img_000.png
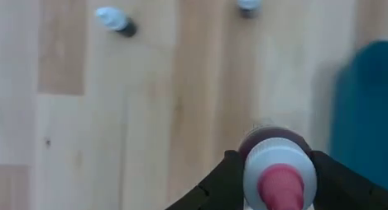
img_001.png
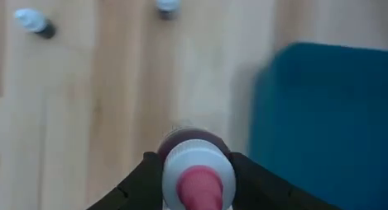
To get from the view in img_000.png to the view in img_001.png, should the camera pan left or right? right
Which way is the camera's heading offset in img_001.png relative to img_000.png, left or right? right
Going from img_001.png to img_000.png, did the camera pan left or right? left
